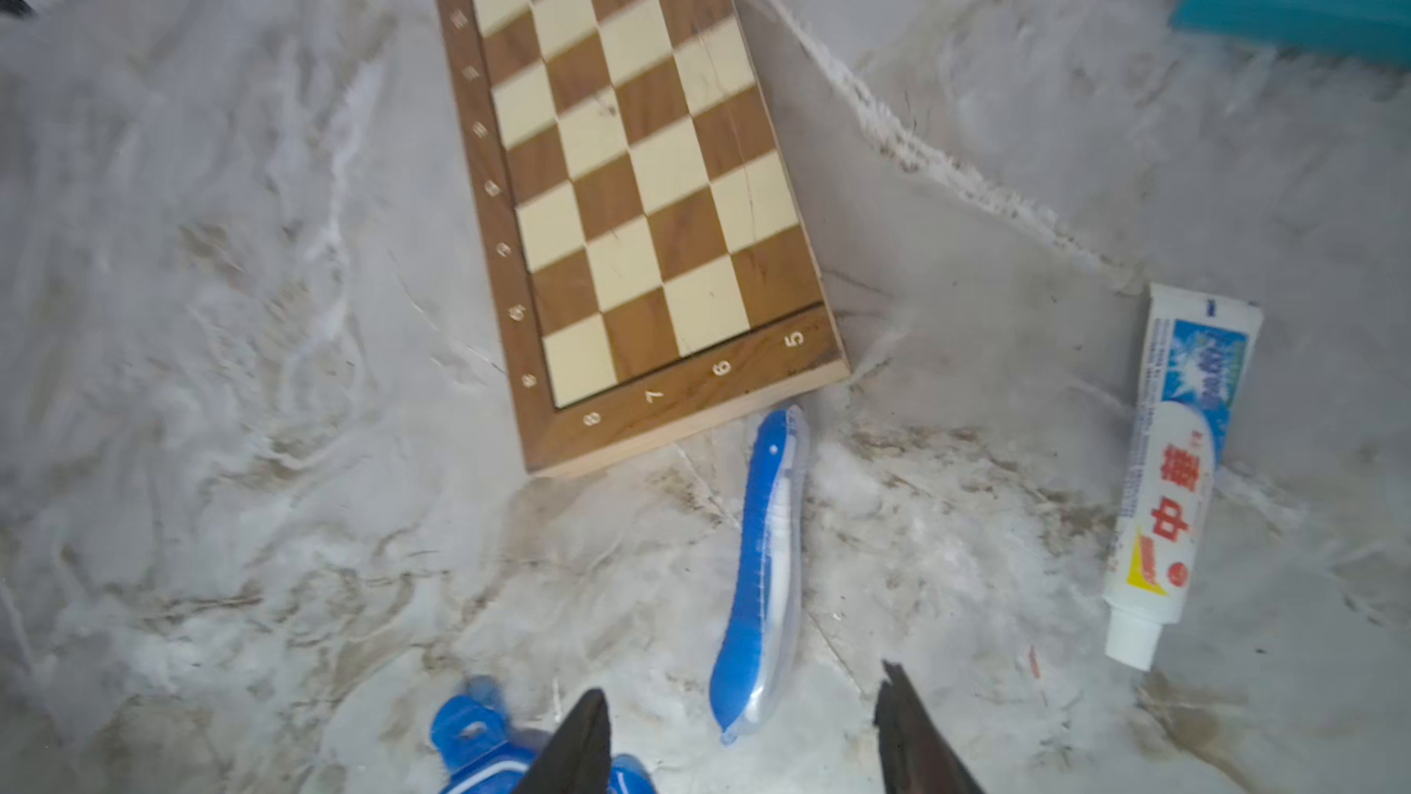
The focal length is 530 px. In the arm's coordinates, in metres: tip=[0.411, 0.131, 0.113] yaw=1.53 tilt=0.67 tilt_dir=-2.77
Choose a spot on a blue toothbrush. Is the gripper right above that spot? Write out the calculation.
Blue toothbrush: at (761, 569)
Going straight down, the gripper lands at: (833, 610)
Gap right in the image ≈ -0.022 m
Gap up in the image ≈ 0.014 m
Image right, in the arm's axes = (cos(yaw), sin(yaw)) = (cos(1.53), sin(1.53)) = (0.041, 0.999)
Image up, in the arm's axes = (-sin(yaw), cos(yaw)) = (-0.999, 0.041)
Move = gap right × image right + gap up × image up = -0.022 × (0.041, 0.999) + 0.014 × (-0.999, 0.041) = (-0.015, -0.021) m
Goal = tip + move = (0.411, 0.131) + (-0.015, -0.021) = (0.396, 0.110) m
Length of the move = √((-0.015)² + (-0.021)²) = 0.026 m
Lined up (within 0.02 m)? 0.026 ≥ 0.02, so no
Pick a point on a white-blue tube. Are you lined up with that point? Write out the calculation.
White-blue tube: at (1178, 470)
Going straight down, the gripper lands at: (833, 610)
Gap right in the image ≈ 0.100 m
Gap up in the image ≈ 0.044 m
Image right, in the arm's axes = (cos(yaw), sin(yaw)) = (cos(1.53), sin(1.53)) = (0.041, 0.999)
Image up, in the arm's axes = (-sin(yaw), cos(yaw)) = (-0.999, 0.041)
Move = gap right × image right + gap up × image up = 0.100 × (0.041, 0.999) + 0.044 × (-0.999, 0.041) = (-0.040, 0.102) m
Goal = tip + move = (0.411, 0.131) + (-0.040, 0.102) = (0.371, 0.233) m
Length of the move = √((-0.040)² + 0.102²) = 0.110 m
Lined up (within 0.02 m)? 0.110 ≥ 0.02, so no
